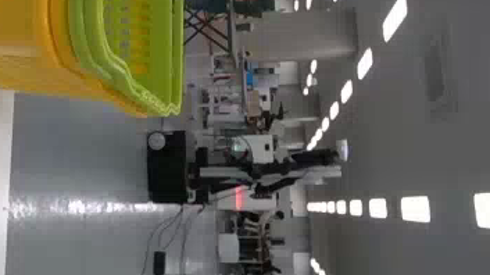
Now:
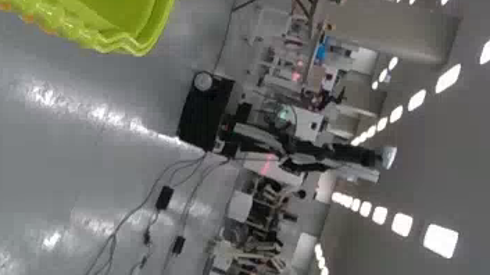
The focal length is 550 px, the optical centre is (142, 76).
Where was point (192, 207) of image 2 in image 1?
[186, 264]
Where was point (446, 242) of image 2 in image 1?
[420, 208]
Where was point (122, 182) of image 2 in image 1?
[117, 261]
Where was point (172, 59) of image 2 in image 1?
[123, 129]
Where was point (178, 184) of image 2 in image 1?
[167, 245]
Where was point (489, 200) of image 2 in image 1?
[440, 157]
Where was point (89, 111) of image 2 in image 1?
[68, 206]
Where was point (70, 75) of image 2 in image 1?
[42, 175]
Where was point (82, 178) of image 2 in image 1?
[81, 269]
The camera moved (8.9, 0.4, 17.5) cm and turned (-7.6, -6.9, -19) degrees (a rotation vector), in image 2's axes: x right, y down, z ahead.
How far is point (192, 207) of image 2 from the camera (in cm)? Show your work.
In image 1: (186, 264)
Lens distortion: small
With the camera's turn undone = (186, 264) rotated by (7.6, 6.9, 19) degrees = (199, 203)
Parallax in x = 199 - 192 = 7 px, too small to triangulate
Estimated depth ≈ 611.8 cm
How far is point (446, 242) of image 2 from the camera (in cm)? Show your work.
In image 1: (420, 208)
Lens distortion: small
With the camera's turn undone = (420, 208) rotated by (7.6, 6.9, 19) degrees = (447, 236)
Parallax in y = 236 - 242 = -6 px, too small to triangulate
Estimated depth ≈ 566.6 cm
